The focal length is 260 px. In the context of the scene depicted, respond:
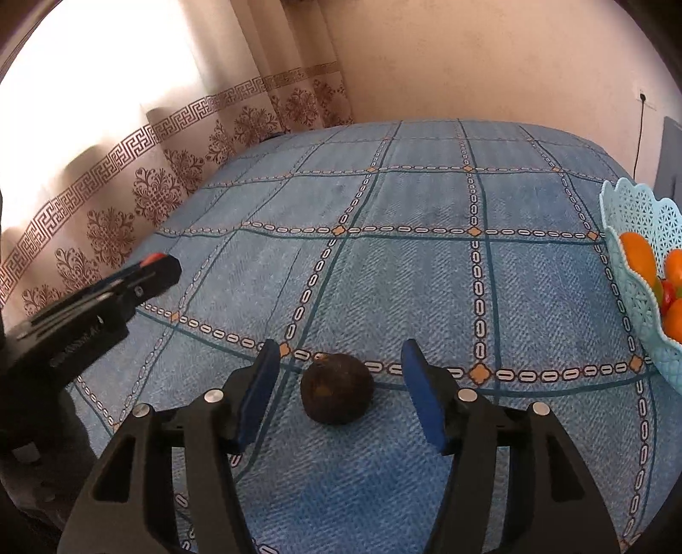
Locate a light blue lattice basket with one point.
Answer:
(627, 222)

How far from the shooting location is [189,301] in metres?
0.225

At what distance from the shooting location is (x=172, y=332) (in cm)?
20.4

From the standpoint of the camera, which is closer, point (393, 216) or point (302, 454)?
point (302, 454)

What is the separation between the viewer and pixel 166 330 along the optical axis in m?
0.208

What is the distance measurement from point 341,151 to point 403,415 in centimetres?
38.5

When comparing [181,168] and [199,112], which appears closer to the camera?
[199,112]

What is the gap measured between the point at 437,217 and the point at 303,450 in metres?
0.214

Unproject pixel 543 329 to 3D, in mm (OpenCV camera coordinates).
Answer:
(132, 32, 127)

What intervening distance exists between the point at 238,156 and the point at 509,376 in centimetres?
63.5

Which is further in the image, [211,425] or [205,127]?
[205,127]

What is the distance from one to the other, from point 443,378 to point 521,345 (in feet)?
0.278

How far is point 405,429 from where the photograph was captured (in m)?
0.117

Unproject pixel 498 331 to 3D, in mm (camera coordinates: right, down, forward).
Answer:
(100, 32, 139)

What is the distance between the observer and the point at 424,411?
3.24 inches

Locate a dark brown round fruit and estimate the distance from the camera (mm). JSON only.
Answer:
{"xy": [337, 388], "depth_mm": 118}

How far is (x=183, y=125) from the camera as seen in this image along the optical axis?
1.457 ft

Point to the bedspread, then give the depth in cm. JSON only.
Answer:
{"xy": [426, 277], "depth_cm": 18.4}

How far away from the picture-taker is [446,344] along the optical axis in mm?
145

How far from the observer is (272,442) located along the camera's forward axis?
0.419 ft
